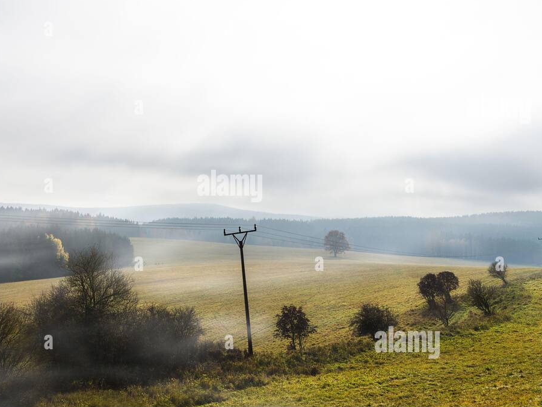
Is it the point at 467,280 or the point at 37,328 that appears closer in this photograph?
the point at 37,328

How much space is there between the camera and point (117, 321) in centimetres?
3076

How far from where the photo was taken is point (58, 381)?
23167 millimetres

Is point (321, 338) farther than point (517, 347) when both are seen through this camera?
Yes

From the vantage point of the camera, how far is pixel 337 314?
60.1m

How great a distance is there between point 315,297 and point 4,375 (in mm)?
59599

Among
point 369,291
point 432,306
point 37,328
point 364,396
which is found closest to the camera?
point 364,396

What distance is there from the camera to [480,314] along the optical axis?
51.2 m

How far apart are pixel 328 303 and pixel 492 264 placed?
113 feet

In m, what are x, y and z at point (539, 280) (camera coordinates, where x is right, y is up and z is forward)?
(45.95, -13.39, 69.42)

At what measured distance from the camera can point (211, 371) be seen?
92.7 feet

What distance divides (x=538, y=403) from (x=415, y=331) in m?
25.2

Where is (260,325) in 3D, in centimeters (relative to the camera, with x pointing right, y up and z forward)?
(-183, -1843, 5556)

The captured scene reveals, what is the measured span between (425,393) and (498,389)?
4.29 m

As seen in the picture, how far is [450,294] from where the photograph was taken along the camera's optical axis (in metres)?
63.6

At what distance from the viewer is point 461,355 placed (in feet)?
111

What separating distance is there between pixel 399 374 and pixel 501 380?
6.19 meters

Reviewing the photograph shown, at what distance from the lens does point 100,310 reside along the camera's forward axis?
104 feet

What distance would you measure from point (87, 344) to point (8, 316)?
6.53 m

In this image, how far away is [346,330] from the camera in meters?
49.4

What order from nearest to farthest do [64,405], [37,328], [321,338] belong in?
[64,405] < [37,328] < [321,338]

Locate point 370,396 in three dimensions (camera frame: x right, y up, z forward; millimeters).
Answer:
(5897, -11629, 22779)

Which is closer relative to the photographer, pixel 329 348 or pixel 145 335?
pixel 145 335
